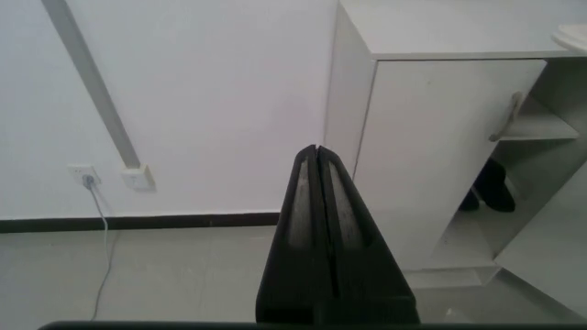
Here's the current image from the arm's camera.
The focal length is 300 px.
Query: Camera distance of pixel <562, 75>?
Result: 71.5 cm
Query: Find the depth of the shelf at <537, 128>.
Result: 68.7 cm
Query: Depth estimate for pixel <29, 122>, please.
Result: 82.1 cm
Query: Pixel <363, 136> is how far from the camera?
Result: 51.5 cm
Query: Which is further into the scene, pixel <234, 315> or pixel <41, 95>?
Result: pixel <234, 315>
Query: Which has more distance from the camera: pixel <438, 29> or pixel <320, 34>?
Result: pixel <320, 34>
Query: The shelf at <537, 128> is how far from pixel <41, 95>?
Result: 121.3 cm
